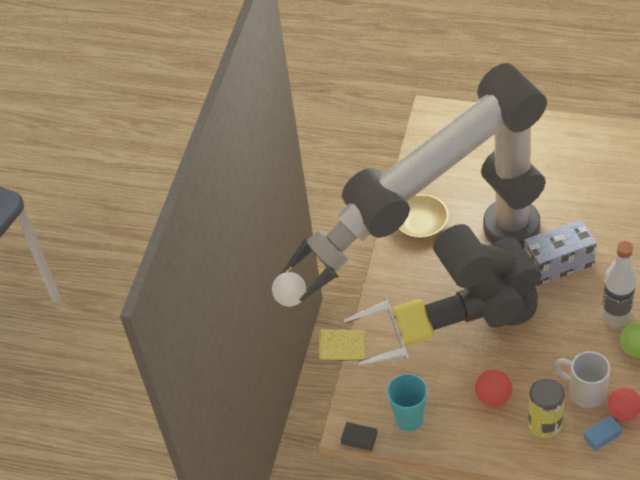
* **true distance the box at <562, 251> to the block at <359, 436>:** 1.9 ft.
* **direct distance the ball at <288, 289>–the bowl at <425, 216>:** 1.6 ft.
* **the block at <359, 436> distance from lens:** 9.0 ft.
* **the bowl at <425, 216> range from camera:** 10.1 ft.
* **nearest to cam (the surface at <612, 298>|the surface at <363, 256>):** The surface at <612, 298>.
